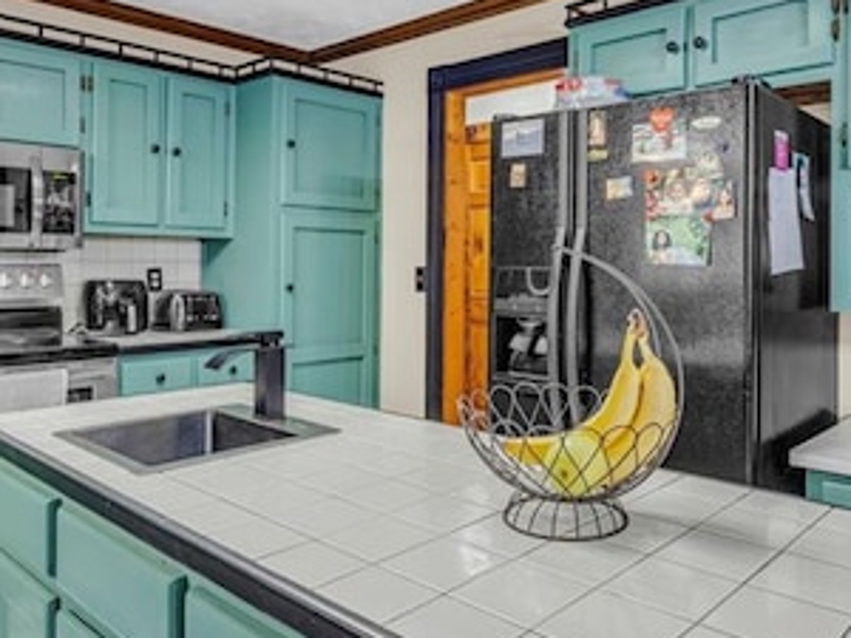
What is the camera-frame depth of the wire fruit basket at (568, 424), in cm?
105.7
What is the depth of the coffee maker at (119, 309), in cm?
358.6
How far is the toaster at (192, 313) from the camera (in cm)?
384.4
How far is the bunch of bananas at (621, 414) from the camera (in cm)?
104.7
